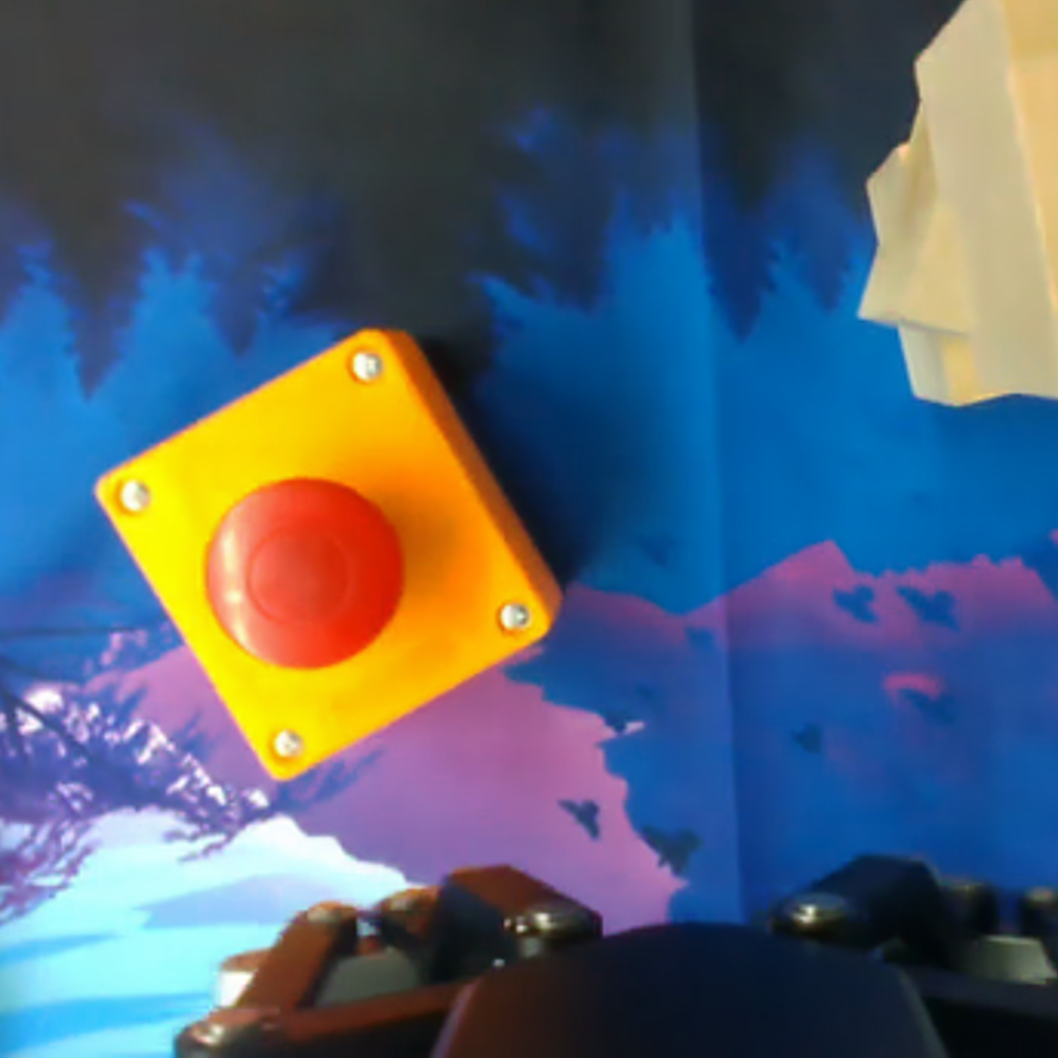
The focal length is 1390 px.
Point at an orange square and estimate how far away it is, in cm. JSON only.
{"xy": [349, 425], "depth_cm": 30.5}
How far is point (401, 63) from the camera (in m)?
0.358
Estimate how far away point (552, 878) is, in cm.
38.1
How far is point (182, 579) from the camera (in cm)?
30.7
